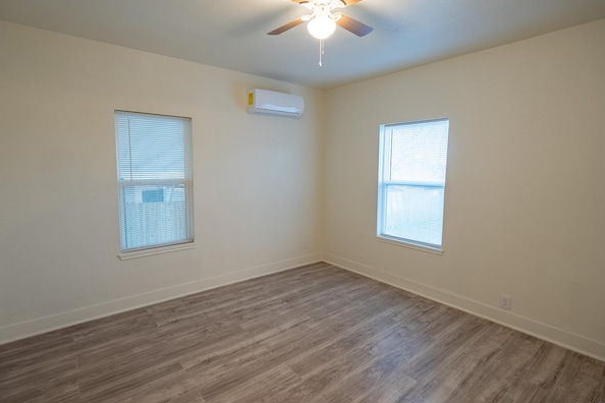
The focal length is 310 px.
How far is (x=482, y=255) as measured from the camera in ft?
10.1

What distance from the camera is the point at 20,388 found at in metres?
2.00

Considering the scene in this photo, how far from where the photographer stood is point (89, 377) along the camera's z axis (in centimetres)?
212

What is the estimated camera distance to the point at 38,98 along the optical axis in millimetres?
2496

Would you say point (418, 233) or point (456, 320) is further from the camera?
point (418, 233)

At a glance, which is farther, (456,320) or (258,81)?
(258,81)

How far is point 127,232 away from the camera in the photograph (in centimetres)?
309

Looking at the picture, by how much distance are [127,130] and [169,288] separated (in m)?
1.71

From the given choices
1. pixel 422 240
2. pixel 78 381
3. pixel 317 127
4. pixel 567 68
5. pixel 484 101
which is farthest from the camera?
pixel 317 127

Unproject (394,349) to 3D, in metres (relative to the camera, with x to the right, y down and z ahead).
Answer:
(0.74, 1.19, 2.52)

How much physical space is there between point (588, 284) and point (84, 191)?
4.31 m

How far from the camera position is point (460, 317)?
10.1 ft

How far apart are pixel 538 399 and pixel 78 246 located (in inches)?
146

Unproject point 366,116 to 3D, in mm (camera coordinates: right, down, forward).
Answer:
(820, -1102, 4027)

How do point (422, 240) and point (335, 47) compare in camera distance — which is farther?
point (422, 240)

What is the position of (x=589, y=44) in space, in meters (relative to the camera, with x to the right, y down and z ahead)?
(2.17, -1.20, 2.40)

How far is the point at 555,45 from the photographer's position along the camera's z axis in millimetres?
2550

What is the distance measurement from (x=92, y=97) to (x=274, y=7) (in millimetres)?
1841

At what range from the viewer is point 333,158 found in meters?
4.54

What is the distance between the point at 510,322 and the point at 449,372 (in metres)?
1.10

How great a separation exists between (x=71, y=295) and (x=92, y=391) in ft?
3.72

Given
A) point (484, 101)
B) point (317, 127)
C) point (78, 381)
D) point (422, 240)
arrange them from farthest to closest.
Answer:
point (317, 127) > point (422, 240) > point (484, 101) > point (78, 381)

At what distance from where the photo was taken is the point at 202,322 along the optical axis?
2.89 m
